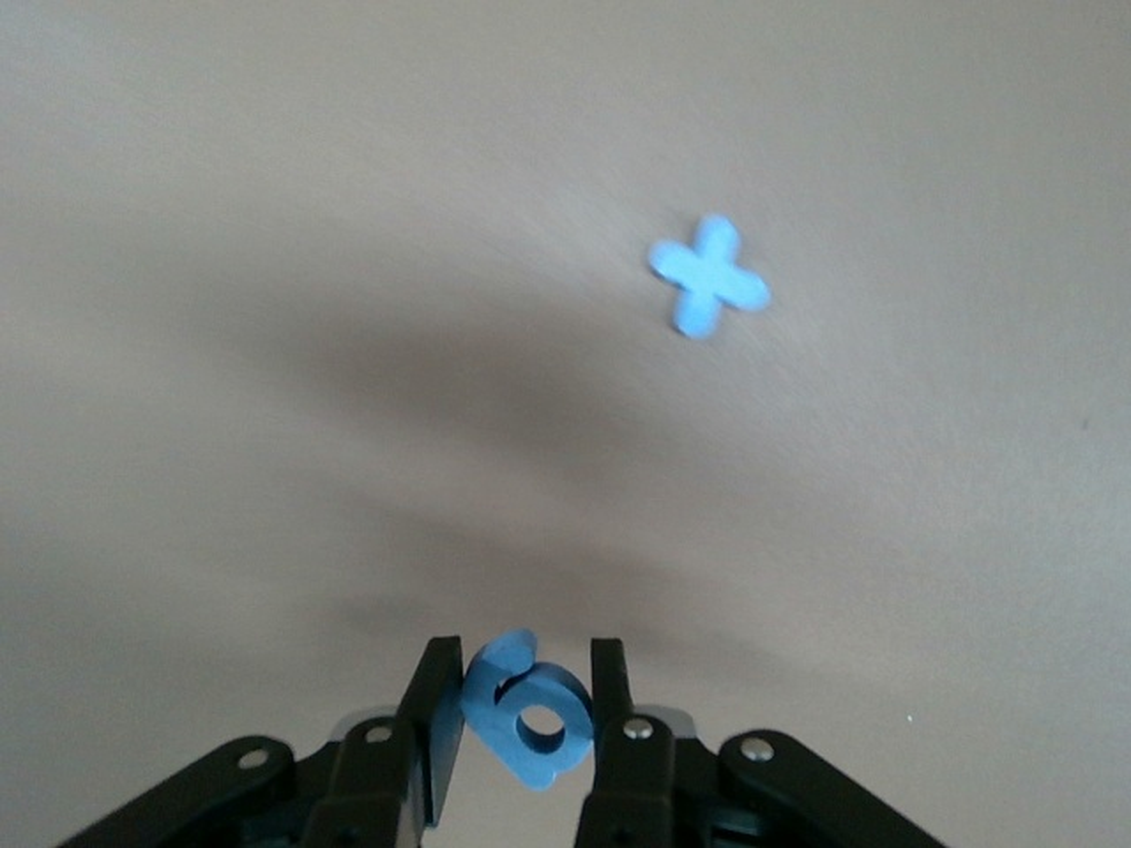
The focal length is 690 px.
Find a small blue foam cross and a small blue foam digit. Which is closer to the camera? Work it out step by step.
Small blue foam cross: at (704, 269), depth ≈ 17.4 cm
Small blue foam digit: at (504, 684), depth ≈ 14.9 cm
Depths: 14.9 < 17.4
Closer to the camera: small blue foam digit
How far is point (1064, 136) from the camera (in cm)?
17.4
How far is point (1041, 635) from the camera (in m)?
0.194
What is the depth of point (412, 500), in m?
0.188
